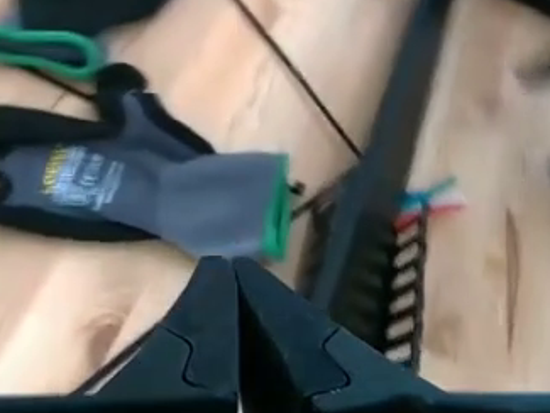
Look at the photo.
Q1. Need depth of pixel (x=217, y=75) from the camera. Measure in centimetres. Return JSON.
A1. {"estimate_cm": 36.8}

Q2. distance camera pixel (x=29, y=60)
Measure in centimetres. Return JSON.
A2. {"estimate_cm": 31.0}

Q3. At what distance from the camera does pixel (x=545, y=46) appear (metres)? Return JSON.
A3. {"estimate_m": 0.505}

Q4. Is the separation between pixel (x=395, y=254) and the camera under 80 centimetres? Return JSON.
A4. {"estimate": true}

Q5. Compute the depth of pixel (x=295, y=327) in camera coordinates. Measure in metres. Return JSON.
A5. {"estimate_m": 0.075}

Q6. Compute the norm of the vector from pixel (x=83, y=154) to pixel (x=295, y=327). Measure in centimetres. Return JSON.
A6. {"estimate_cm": 24.4}

